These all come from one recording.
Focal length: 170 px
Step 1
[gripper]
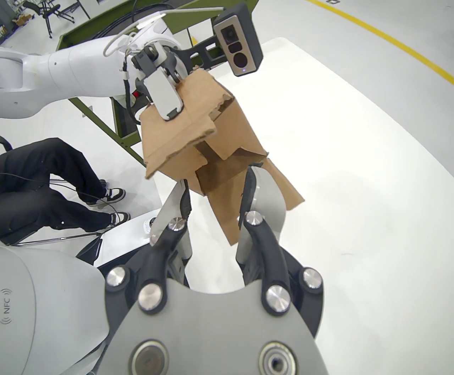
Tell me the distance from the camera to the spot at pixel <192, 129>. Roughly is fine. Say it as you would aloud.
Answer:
Five inches.
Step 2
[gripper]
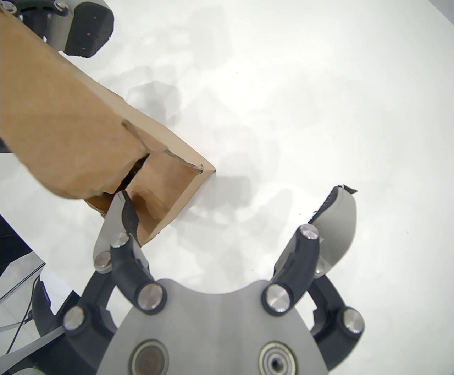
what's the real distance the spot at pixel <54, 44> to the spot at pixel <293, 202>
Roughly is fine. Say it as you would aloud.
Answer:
Ten inches.
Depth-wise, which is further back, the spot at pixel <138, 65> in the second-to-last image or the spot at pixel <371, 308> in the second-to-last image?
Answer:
The spot at pixel <371, 308> in the second-to-last image.
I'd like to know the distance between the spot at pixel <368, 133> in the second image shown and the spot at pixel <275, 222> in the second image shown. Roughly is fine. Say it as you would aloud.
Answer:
Six inches.
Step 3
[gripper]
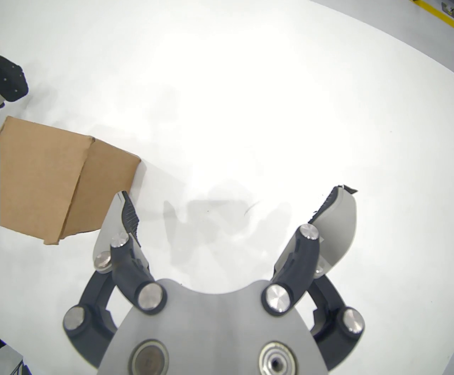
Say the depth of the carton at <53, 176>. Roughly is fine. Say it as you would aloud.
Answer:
Five inches.
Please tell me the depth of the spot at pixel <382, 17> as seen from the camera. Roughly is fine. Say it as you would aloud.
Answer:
Eight inches.
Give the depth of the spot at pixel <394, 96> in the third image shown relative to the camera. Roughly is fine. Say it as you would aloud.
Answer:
Eight inches.
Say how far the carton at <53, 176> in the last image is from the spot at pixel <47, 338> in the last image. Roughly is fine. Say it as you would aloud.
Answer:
Nine inches.
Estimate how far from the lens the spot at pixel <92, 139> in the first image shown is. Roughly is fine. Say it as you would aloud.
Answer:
Fifty-nine inches.
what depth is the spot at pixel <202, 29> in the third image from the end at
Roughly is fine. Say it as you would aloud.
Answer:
Seventy-two inches.
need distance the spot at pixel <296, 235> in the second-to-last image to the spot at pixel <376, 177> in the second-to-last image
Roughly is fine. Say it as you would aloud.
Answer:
Seven inches.
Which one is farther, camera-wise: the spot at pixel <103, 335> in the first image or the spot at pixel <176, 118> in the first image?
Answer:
The spot at pixel <103, 335> in the first image.
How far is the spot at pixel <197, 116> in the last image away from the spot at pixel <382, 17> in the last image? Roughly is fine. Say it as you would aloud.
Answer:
Twelve inches.
